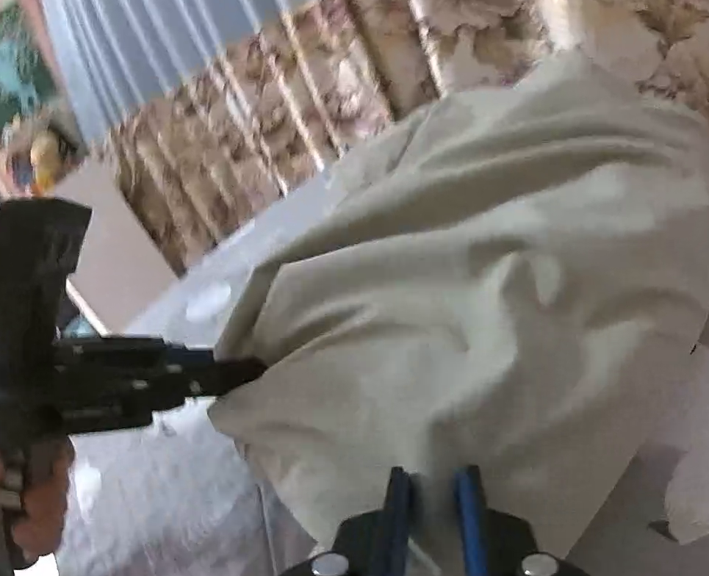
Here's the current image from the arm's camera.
What's the distance to the spot at pixel [76, 180] from the camera position? A rough figure will do. -> 50 in
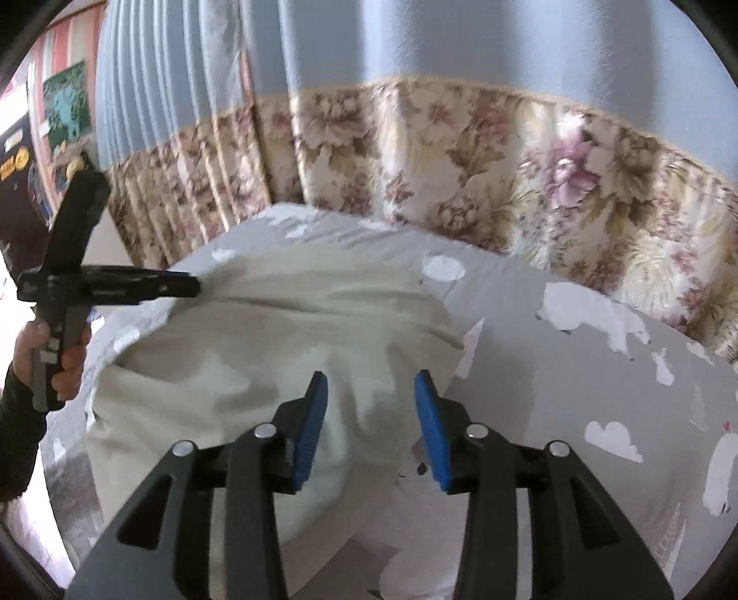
What's the distance to the spot at pixel [236, 213] from the camera position? A rough figure will do. -> 27 in
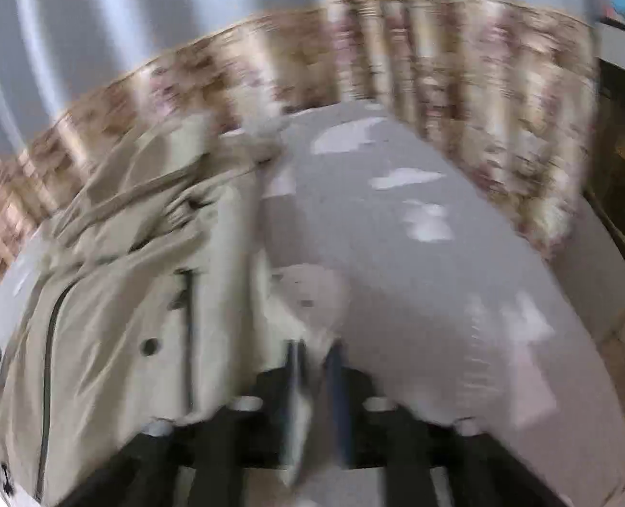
What's the distance to the spot at pixel [393, 288] from the camera position? A rough figure will do. -> 8 in
